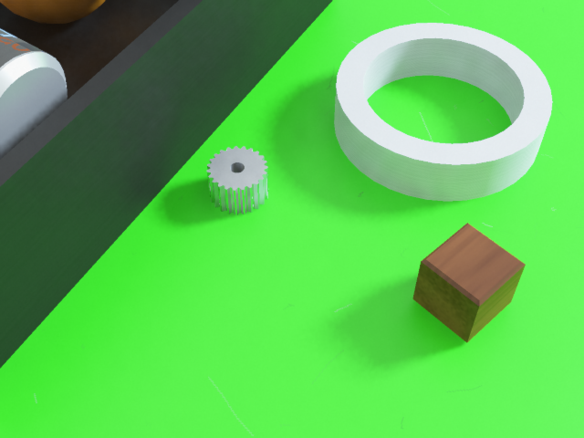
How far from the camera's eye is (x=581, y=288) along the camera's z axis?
12.83 inches

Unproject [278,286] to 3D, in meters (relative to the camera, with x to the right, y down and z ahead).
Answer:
(-0.006, 0.028, 0.326)

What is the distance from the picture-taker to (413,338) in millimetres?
311

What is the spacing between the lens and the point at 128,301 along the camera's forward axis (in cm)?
32.2

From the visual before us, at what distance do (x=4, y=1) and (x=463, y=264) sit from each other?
27.3 cm

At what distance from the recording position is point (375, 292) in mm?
325

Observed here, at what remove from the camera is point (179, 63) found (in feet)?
1.090

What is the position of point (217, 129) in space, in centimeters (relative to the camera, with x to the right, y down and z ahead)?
(-3.7, -4.5, 38.7)

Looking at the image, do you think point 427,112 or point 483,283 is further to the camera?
point 427,112

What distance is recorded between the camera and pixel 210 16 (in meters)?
0.340

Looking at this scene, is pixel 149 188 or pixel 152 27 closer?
pixel 152 27

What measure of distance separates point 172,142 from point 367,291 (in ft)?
0.363

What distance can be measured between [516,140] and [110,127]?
0.176 metres

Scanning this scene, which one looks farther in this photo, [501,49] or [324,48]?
[324,48]

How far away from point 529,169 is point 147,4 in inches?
9.20

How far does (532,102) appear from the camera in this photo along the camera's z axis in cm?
36.4

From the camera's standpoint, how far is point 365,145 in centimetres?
35.4
